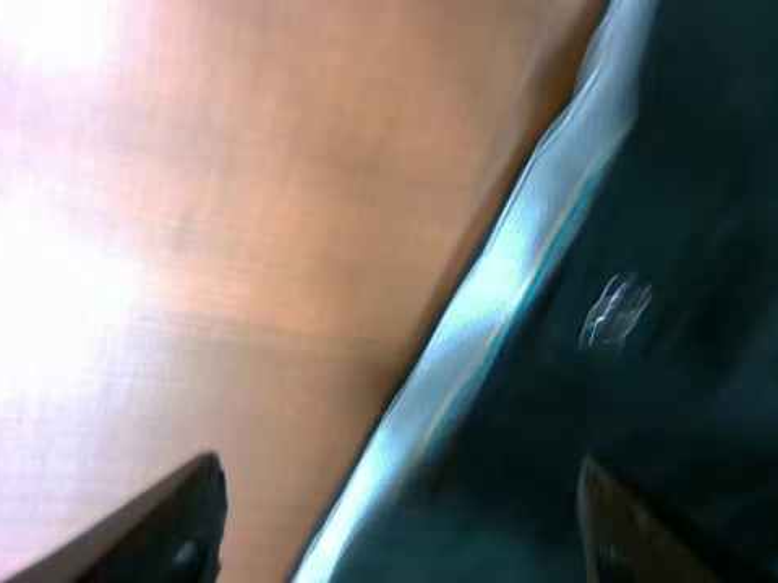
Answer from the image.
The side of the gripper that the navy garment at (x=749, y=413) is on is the right.
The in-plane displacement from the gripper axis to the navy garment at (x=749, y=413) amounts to 134 mm to the right and 60 mm down.
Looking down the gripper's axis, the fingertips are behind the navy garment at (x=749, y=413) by 91 mm.
